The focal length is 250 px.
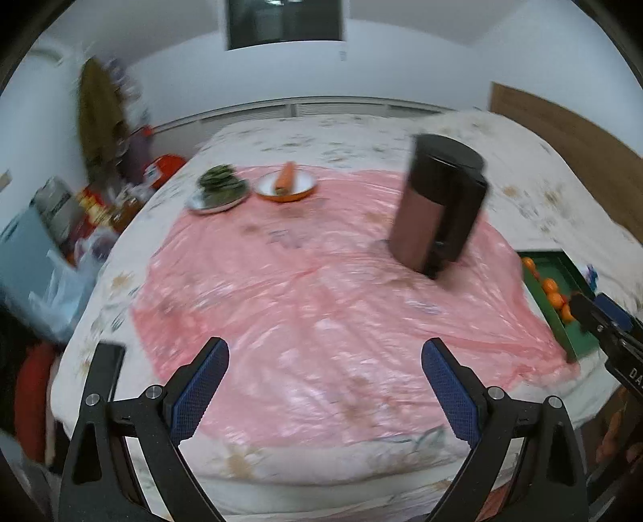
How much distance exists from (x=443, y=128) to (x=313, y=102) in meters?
1.169

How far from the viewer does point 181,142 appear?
175.2cm

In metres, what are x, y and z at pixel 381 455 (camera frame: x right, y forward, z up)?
(0.066, 0.216, -0.210)

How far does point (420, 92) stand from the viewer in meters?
1.627

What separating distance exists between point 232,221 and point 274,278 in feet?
0.707

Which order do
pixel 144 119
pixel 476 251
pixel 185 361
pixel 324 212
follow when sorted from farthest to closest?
pixel 144 119
pixel 324 212
pixel 476 251
pixel 185 361

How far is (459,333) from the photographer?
32.6cm

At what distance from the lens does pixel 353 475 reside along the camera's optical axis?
207mm

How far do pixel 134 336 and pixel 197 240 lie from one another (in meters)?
0.250

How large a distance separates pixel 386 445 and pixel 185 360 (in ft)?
0.967

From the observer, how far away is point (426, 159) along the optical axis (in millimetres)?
320

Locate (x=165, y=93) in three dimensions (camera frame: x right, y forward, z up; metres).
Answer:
(-1.345, 1.365, 1.516)

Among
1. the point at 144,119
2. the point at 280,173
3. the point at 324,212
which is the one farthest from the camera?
the point at 144,119

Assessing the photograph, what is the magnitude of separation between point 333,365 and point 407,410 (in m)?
0.112

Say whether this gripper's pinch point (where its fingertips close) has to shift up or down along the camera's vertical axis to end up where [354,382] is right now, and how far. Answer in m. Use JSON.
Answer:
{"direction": "down", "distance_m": 0.105}

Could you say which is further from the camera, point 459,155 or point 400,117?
point 400,117

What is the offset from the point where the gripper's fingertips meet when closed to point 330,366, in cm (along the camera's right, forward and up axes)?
(1.1, 17.1, -8.9)

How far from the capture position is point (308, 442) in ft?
0.758

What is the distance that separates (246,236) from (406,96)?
2.058m

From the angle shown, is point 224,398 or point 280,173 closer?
point 224,398

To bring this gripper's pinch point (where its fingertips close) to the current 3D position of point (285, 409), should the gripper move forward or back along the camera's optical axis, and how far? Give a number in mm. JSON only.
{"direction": "forward", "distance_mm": 130}

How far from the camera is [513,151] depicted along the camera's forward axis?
731 millimetres

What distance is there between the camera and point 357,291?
0.398 m

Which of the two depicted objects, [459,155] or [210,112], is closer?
[459,155]

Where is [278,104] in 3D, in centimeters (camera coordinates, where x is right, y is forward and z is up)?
(-36.8, 168.0, 137.7)

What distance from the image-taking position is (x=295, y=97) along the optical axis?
5.428 ft

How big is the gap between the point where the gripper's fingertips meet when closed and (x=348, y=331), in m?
0.219
